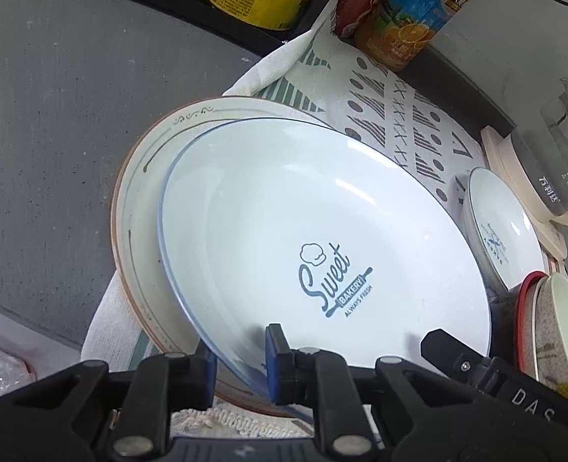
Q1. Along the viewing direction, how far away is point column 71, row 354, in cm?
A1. 15.8 cm

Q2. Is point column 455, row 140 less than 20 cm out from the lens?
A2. No

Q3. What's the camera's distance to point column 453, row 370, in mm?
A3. 160 mm

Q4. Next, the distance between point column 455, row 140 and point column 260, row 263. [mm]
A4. 376 mm

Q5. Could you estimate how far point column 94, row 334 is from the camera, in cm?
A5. 16.4 cm

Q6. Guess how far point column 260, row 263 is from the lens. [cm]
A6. 19.1 cm

